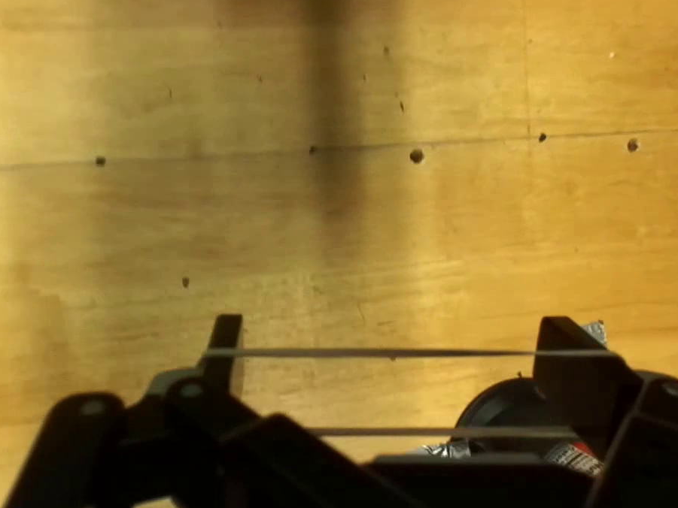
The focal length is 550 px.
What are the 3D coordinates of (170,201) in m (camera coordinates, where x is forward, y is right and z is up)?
(0.326, -0.102, 0.032)

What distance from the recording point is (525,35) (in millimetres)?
382

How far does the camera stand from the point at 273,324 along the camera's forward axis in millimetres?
347

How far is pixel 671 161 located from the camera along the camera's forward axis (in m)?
0.418

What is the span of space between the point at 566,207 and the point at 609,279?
0.062 m

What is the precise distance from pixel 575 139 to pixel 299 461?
370 millimetres

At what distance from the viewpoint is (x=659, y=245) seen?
419mm

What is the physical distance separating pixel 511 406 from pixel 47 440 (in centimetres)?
33.9

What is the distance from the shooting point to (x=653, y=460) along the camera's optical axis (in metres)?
0.091

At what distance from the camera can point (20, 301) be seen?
0.307m

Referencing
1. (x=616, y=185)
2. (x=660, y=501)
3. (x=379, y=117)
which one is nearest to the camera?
(x=660, y=501)

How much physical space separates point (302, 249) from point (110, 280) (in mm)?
119

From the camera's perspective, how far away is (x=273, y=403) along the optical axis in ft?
1.144

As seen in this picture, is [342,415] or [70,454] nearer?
[70,454]

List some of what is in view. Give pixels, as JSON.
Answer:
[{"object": "thin grey rubber band", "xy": [390, 352]}]

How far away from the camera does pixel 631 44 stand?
403mm

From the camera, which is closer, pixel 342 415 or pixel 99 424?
pixel 99 424

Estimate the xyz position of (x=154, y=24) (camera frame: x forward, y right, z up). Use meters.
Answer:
(0.317, -0.109, 0.135)
